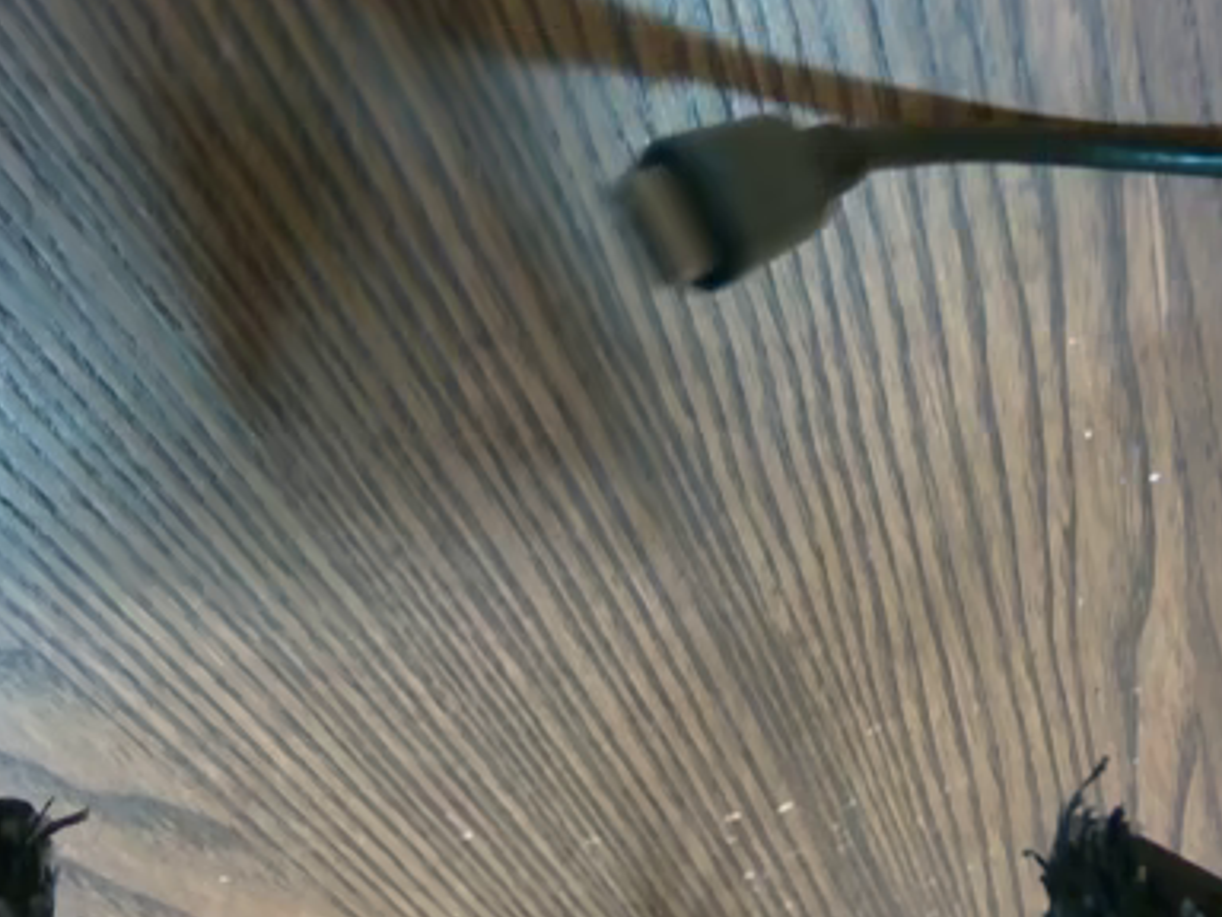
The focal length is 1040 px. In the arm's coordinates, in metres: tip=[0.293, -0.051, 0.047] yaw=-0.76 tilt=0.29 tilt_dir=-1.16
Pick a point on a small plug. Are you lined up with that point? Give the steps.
Small plug: at (733, 189)
Where the gripper would land: (445, 519)
Error right in the image ~ 0.034 m
Error up in the image ~ 0.045 m
Image right, in the arm's axes = (cos(yaw), sin(yaw)) = (cos(-0.76), sin(-0.76)) = (0.725, -0.689)
Image up, in the arm's axes = (-sin(yaw), cos(yaw)) = (0.689, 0.725)
Move = error right * image right + error up * image up = 0.034 * (0.725, -0.689) + 0.045 * (0.689, 0.725) = (0.056, 0.009) m
New position = tip + move = (0.293, -0.051) + (0.056, 0.009) = (0.349, -0.042) m
Length of the move = sqrt(0.056**2 + 0.009**2) = 0.057 m
Lined up (within 0.02 m)? 0.057 >= 0.02, so no
